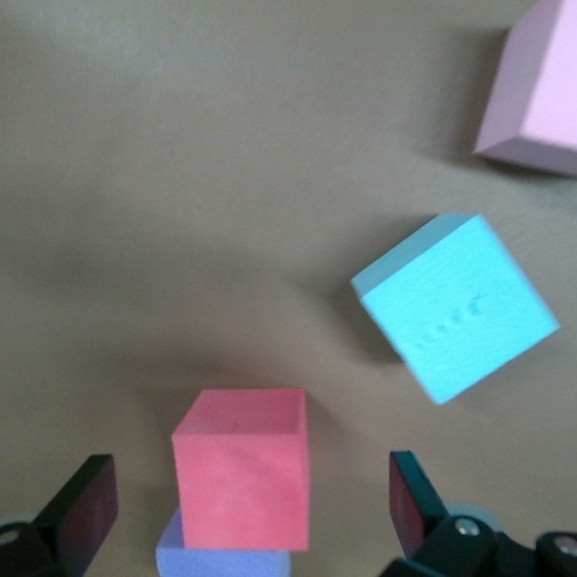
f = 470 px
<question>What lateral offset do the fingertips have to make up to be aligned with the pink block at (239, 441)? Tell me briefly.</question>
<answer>About 0.008 m left.</answer>
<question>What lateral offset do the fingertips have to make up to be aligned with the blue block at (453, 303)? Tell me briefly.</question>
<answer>About 0.081 m right.</answer>
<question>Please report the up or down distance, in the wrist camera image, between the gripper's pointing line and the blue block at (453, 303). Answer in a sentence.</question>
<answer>Shift 0.051 m up to line up.</answer>
